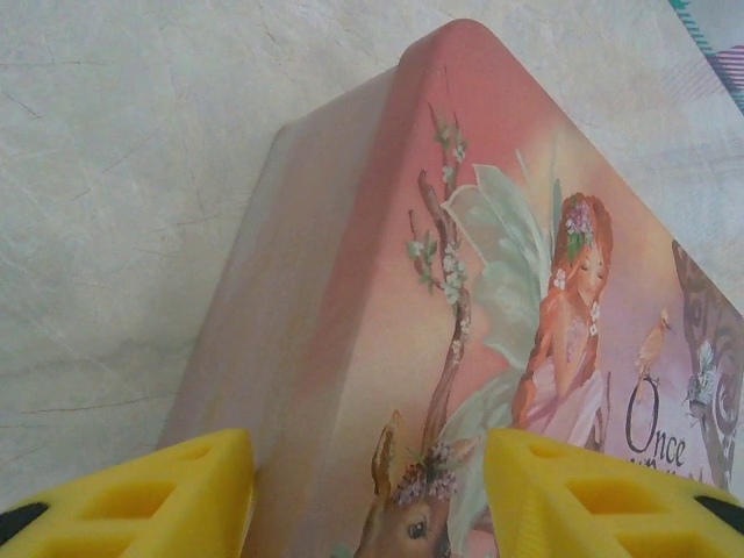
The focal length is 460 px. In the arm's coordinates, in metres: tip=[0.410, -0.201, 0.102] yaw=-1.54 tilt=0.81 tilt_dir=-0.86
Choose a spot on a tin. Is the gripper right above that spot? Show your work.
Tin: pixel (500, 233)
Where the gripper would land: (369, 453)
Offset right in the image ≈ 0.033 m
Offset up in the image ≈ 0.046 m
Image right, in the arm's axes = (cos(yaw), sin(yaw)) = (cos(-1.54), sin(-1.54)) = (0.031, -1.000)
Image up, in the arm's axes = (-sin(yaw), cos(yaw)) = (1.000, 0.031)
Move = offset right · image right + offset up · image up = 0.033 · (0.031, -1.000) + 0.046 · (1.000, 0.031) = (0.047, -0.032) m
Goal = tip + move = (0.410, -0.201) + (0.047, -0.032) = (0.457, -0.233) m
Length of the move = √(0.047² + (-0.032)²) = 0.057 m
Lined up (within 0.02 m)? 0.057 ≥ 0.02, so no
